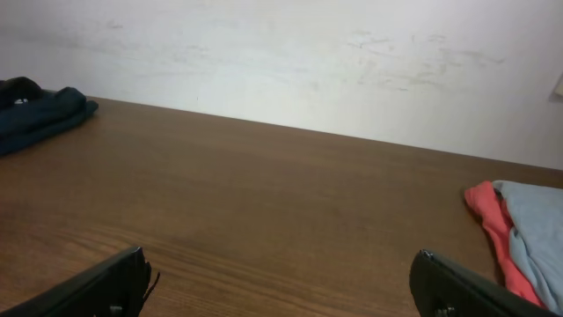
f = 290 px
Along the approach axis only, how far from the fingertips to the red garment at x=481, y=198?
26.9cm

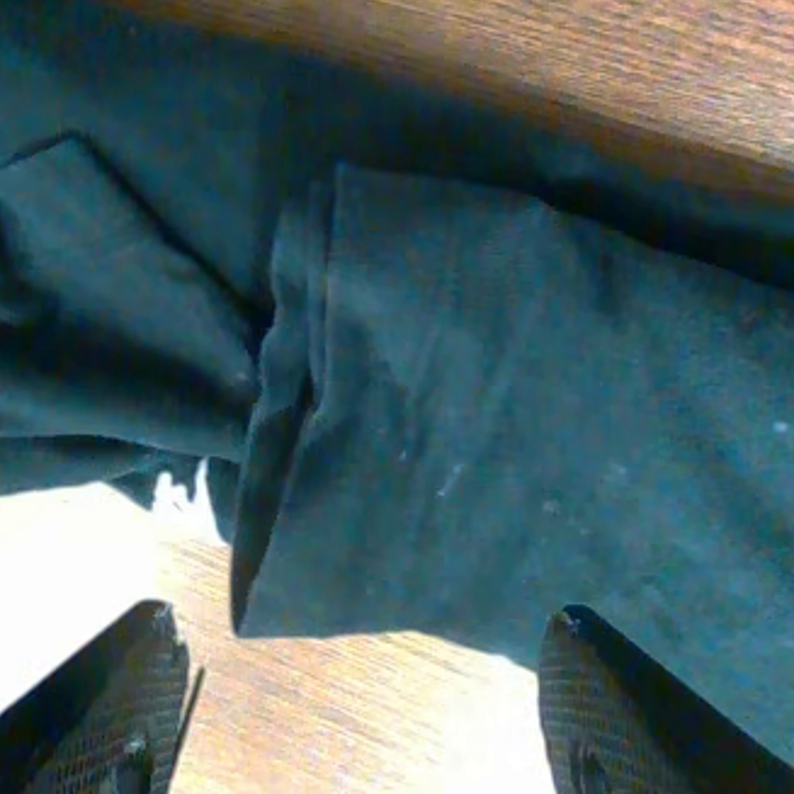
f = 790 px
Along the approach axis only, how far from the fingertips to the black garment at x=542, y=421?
6.9cm

